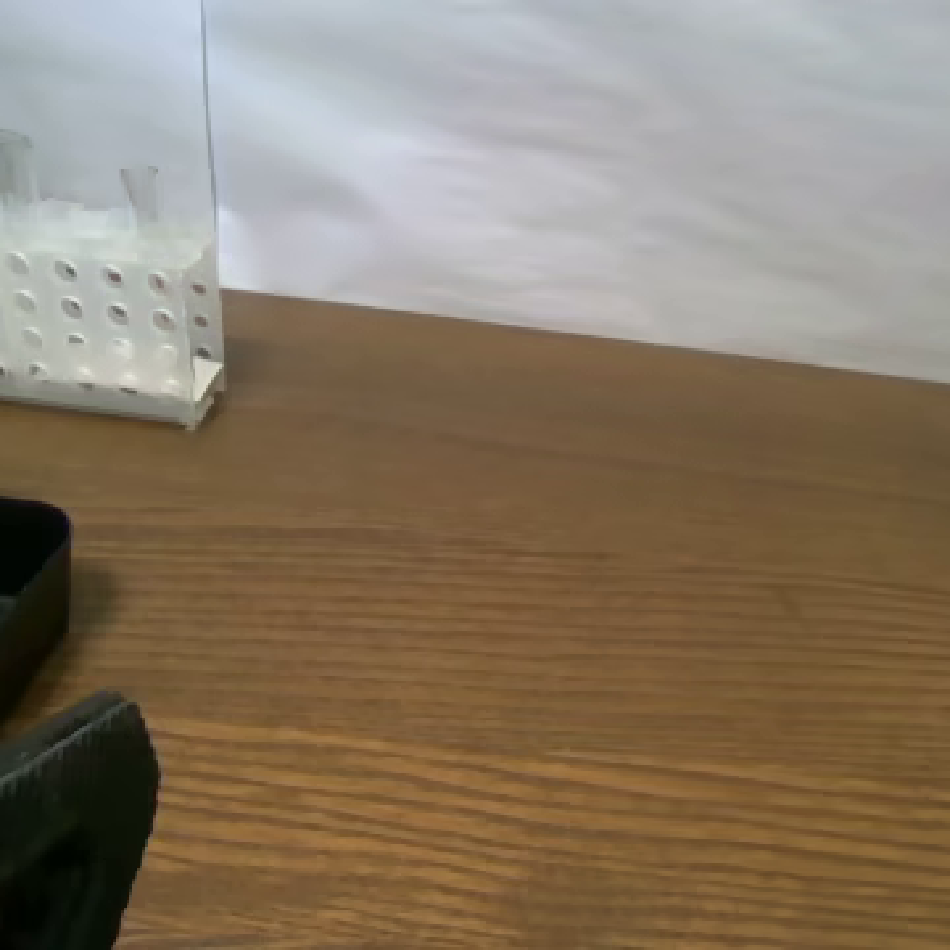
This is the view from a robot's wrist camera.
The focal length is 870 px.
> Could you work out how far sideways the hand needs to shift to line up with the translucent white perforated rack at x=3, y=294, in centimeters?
Roughly 29.2 cm left.
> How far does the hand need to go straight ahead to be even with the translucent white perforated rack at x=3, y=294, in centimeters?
Still 30.6 cm.
